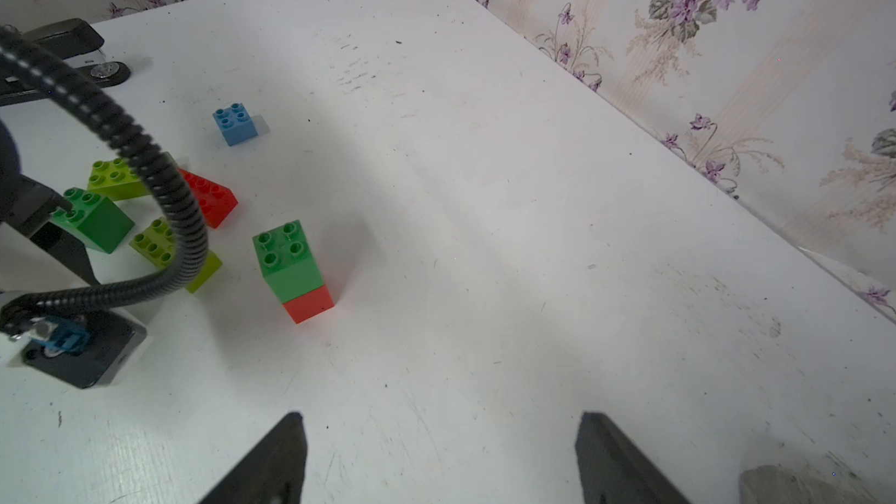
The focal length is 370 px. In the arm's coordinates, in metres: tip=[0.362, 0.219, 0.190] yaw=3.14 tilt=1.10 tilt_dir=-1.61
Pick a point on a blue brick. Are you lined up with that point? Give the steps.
Blue brick: pixel (233, 124)
Going straight down, the gripper lands at: (421, 483)
Error right in the image ~ -0.207 m
Error up in the image ~ 0.290 m
Image right, in the arm's axes = (cos(yaw), sin(yaw)) = (cos(3.14), sin(3.14)) = (-1.000, 0.002)
Image up, in the arm's axes = (-sin(yaw), cos(yaw)) = (-0.002, -1.000)
Move = error right * image right + error up * image up = -0.207 * (-1.000, 0.002) + 0.290 * (-0.002, -1.000) = (0.206, -0.290) m
Target = tip + move = (0.362, 0.219) + (0.206, -0.290) = (0.568, -0.071) m
Distance to move = sqrt(0.206**2 + (-0.290)**2) = 0.356 m
Lined up (within 0.02 m)? 0.356 >= 0.02, so no
